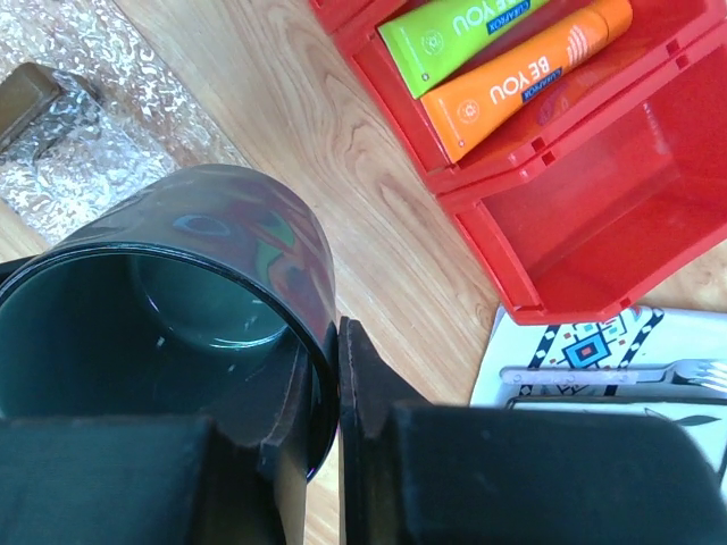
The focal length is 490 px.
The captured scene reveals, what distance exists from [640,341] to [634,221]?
4.14 inches

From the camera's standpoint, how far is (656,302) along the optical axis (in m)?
0.422

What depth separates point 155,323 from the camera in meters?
0.173

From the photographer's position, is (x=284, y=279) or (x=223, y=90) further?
(x=223, y=90)

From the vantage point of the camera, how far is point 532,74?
0.307 m

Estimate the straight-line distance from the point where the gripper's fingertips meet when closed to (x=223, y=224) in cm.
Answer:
4.6

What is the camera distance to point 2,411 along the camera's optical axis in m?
0.116

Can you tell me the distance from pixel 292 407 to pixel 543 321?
0.993ft

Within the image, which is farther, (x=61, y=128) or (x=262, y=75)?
(x=262, y=75)

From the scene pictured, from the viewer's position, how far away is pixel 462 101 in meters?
0.305

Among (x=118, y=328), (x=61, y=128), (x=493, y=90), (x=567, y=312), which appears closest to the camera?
(x=118, y=328)

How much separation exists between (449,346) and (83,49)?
33.9 cm

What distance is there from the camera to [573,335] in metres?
0.403

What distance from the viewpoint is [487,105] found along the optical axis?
1.010 feet

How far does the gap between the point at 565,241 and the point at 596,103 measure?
0.129m

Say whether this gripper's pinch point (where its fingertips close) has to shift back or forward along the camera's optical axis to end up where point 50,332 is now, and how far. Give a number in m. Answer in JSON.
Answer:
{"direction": "back", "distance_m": 0.018}

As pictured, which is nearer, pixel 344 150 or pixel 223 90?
pixel 223 90

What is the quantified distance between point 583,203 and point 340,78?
0.206m

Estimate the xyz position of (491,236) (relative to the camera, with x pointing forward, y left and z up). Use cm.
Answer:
(33.4, -8.5, 2.4)

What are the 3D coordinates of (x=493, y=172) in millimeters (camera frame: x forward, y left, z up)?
(297, -77, 60)

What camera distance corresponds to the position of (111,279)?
155 mm

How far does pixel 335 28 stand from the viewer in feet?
0.943

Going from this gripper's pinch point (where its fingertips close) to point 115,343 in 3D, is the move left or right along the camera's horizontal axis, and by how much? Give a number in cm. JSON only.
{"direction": "left", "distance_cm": 6.4}

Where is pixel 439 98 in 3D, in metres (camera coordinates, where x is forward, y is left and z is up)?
(0.301, -0.045, 0.106)

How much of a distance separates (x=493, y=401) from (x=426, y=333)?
87 mm

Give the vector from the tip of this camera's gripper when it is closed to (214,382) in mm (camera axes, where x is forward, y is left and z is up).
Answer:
(22, 35, -22)

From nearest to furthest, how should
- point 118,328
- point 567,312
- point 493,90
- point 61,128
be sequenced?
point 118,328 < point 61,128 < point 493,90 < point 567,312
